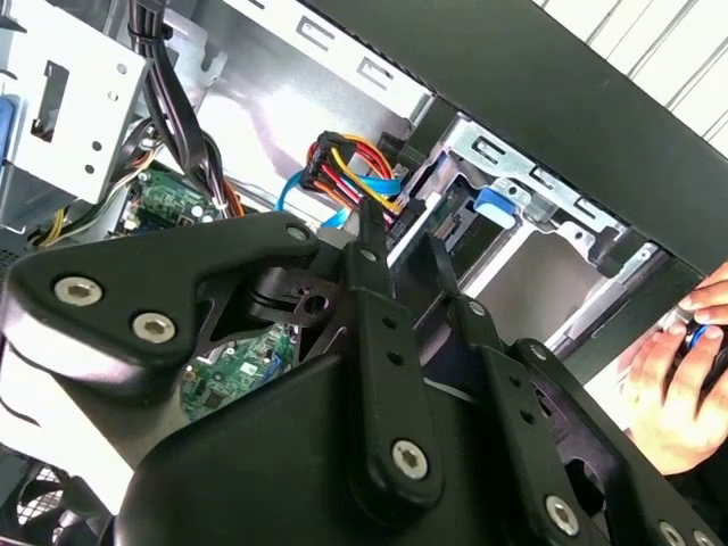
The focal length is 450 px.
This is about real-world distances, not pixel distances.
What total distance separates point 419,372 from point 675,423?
404mm

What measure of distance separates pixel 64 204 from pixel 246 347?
205mm

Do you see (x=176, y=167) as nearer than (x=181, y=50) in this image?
No

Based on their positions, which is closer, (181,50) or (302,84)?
(181,50)

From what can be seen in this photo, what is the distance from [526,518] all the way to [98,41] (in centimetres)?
17.6

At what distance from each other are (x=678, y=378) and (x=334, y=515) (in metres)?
0.411

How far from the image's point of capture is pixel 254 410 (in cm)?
6.8

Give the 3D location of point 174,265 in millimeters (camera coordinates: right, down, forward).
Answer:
(-34, -1, 81)

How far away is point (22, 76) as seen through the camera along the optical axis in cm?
15.1

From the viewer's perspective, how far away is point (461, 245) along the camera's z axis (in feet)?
0.631

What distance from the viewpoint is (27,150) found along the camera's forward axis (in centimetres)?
16.3

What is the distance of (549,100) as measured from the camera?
14.5 centimetres

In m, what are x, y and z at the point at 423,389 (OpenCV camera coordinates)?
(0.011, 0.021, 0.078)

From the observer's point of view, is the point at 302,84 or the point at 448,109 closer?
the point at 448,109

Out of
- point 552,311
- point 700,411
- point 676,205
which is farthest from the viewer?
point 700,411

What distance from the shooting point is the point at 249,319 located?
10.6cm

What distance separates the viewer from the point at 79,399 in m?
0.064

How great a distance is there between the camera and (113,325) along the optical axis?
0.210 feet

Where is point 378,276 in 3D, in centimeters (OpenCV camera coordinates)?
(0.4, 0.2, 11.2)

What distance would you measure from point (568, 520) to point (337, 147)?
0.469 feet

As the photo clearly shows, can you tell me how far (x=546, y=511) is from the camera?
6.6 cm

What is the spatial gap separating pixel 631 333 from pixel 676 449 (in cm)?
30.0

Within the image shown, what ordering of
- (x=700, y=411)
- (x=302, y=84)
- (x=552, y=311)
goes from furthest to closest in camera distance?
(x=700, y=411) > (x=302, y=84) > (x=552, y=311)
